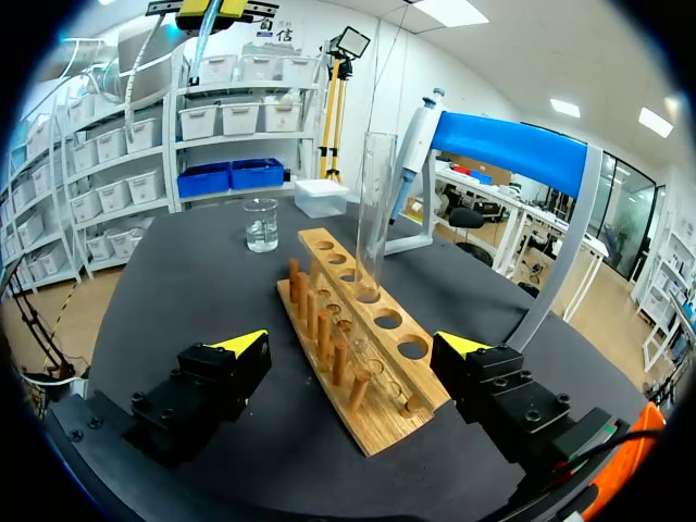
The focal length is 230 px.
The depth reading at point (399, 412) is 15.8 cm.
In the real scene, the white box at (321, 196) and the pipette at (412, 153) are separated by 27.4 cm, point to point.
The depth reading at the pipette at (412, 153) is 29.9 cm.
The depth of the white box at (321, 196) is 52.1 cm.
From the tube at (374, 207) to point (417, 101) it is 318.5 cm.
